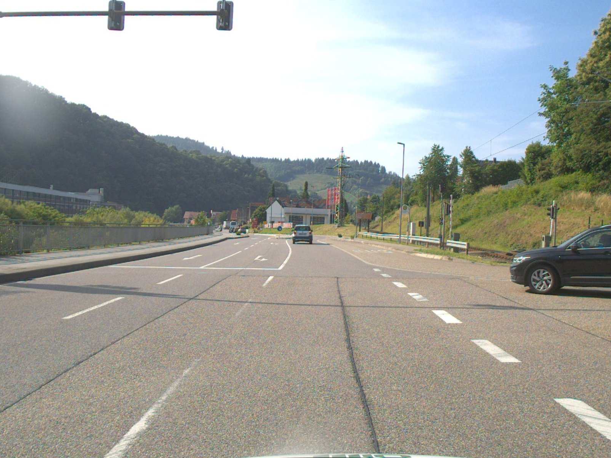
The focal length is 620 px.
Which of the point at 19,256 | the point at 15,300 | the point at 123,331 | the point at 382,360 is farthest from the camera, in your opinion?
the point at 19,256

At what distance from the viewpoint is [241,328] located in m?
9.27

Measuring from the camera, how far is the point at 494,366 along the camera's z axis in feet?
22.7

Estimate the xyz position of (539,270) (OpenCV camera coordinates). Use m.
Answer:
(5.68, 0.96, 14.76)

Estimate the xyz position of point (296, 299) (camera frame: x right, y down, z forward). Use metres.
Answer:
(-0.19, 1.42, 13.09)

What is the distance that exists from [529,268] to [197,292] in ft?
26.4

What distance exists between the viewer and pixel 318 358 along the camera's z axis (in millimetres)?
7252

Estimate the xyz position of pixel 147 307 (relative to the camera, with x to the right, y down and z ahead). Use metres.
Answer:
(-2.91, 1.37, 11.49)

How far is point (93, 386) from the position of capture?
19.4 ft

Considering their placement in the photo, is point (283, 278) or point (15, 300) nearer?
point (15, 300)

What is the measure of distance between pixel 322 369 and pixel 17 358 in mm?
3432

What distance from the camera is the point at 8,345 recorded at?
7.72m

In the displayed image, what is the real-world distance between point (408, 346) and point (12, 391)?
4.64m

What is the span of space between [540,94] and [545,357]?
165 ft

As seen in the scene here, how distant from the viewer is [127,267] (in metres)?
22.0

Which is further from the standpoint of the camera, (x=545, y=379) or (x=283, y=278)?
(x=283, y=278)

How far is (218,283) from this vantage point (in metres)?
16.6

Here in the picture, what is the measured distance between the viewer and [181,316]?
10377 mm

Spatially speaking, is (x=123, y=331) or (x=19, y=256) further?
(x=19, y=256)

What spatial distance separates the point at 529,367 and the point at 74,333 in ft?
19.7

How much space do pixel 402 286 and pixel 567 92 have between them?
137 ft

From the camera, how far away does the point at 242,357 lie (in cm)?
727

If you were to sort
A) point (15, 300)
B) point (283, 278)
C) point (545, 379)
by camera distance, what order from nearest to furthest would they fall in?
point (545, 379)
point (15, 300)
point (283, 278)
